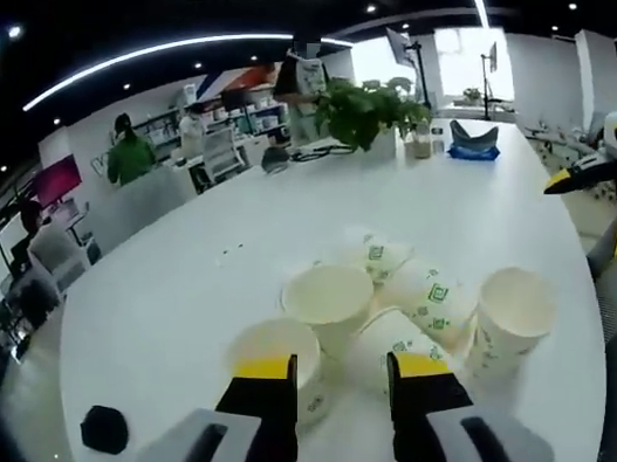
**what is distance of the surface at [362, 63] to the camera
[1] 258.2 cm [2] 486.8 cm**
2

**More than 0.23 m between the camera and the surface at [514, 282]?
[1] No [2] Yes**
1

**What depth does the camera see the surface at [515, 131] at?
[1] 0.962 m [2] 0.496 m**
1

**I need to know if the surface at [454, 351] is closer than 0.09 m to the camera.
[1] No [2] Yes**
1

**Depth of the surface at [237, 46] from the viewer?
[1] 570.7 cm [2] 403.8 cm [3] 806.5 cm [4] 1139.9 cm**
2

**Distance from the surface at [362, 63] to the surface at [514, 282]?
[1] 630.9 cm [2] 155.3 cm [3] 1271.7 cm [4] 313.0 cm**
1

